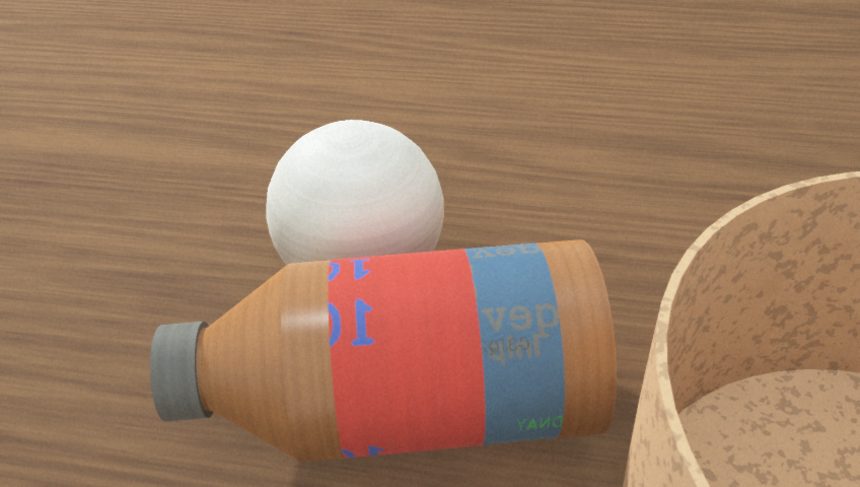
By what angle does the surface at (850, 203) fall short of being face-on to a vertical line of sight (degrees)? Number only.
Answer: 90
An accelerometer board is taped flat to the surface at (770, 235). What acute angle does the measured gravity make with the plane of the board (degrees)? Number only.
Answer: 0
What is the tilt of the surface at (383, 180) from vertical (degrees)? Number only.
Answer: 54
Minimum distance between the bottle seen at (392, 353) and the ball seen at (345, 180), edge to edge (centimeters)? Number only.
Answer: 0.6
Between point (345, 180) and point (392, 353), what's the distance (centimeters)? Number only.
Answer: 7.3
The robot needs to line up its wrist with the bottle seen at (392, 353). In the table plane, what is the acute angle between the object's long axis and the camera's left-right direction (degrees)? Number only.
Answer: 5
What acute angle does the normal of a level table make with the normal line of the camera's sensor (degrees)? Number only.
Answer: 48
